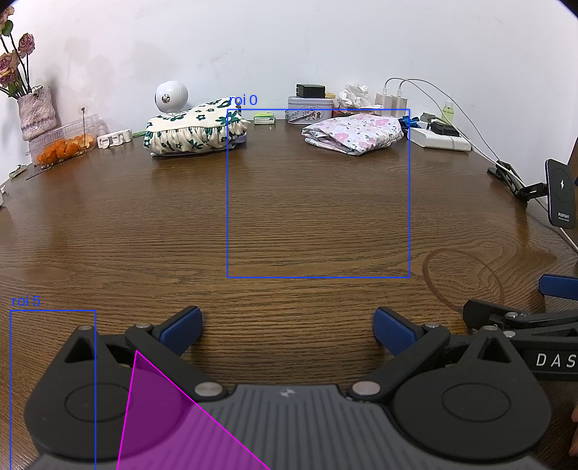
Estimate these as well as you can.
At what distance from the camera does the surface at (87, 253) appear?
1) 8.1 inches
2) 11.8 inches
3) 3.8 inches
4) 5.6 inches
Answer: 1
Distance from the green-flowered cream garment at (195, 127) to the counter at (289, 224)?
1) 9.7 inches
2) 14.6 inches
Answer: 1
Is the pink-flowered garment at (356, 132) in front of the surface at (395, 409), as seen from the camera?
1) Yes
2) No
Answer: 2
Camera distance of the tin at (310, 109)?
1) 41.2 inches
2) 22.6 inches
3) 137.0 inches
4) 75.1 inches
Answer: 2
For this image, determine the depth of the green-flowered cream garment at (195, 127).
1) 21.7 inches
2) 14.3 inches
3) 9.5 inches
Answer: 2
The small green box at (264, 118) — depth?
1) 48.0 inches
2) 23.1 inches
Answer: 2
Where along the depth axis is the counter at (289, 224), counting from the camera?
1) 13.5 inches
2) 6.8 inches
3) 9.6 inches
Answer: 3
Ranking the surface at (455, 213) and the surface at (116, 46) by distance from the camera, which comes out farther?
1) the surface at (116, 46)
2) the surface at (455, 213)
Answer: 1
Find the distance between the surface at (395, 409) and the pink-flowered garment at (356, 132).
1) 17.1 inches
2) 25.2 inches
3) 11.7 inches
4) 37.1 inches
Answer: 1
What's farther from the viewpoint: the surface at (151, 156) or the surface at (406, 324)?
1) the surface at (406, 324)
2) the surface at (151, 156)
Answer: 2
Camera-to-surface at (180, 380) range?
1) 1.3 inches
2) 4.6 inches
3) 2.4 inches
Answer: 3
